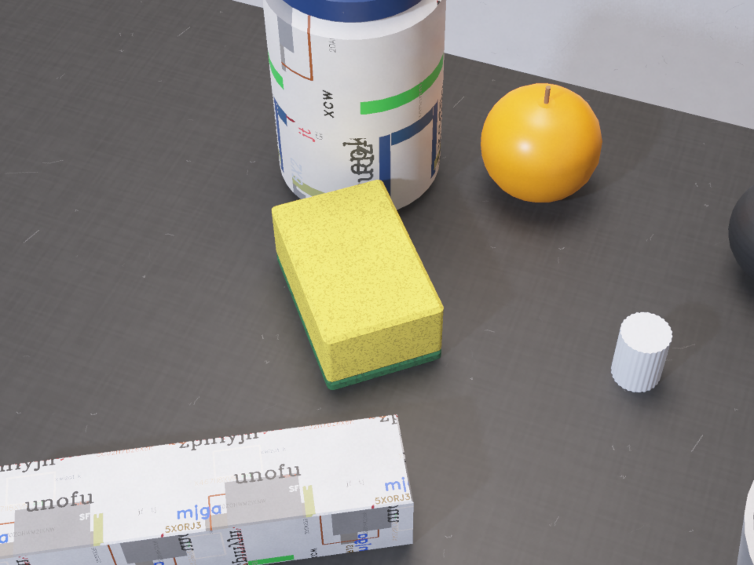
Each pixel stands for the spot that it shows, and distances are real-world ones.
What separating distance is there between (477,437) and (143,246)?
203 mm

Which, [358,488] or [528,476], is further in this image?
[528,476]

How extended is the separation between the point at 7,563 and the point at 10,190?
0.242m

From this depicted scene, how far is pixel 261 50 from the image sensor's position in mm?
737

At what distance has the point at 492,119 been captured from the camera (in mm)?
632

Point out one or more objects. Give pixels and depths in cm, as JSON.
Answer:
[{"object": "sponge", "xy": [357, 284], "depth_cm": 57.3}]

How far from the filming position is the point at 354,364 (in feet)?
1.880

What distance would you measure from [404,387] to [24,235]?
219mm

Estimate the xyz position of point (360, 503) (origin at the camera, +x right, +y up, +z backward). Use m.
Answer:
(-0.007, -0.090, -0.505)

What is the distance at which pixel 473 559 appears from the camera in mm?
529

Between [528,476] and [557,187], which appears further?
[557,187]

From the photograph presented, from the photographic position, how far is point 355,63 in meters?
0.563

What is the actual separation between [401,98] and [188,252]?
0.458 feet

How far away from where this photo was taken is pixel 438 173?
672mm

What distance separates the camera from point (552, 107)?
0.620 metres

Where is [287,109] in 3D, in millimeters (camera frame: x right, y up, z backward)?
(-44, 85, -607)

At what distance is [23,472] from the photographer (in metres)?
0.515

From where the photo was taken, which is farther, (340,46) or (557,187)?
(557,187)
